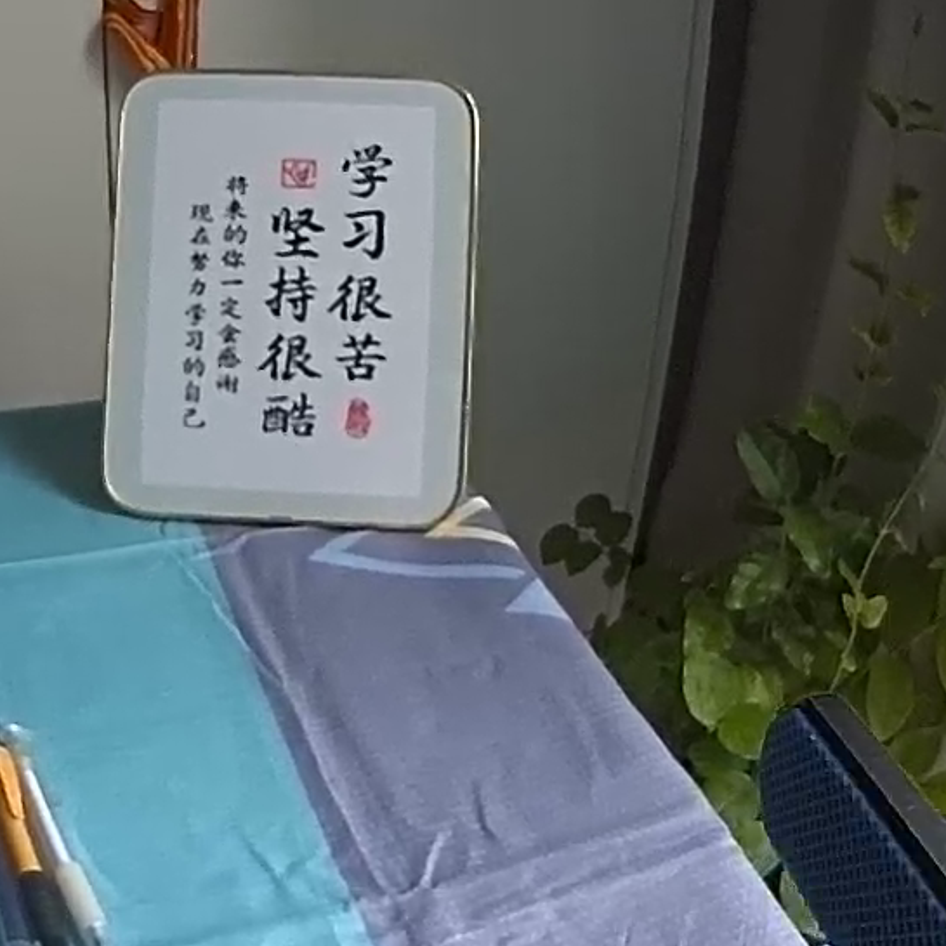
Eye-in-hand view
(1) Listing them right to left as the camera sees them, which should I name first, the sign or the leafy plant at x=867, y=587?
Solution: the leafy plant
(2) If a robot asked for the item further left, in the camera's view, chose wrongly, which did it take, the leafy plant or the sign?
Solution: the leafy plant
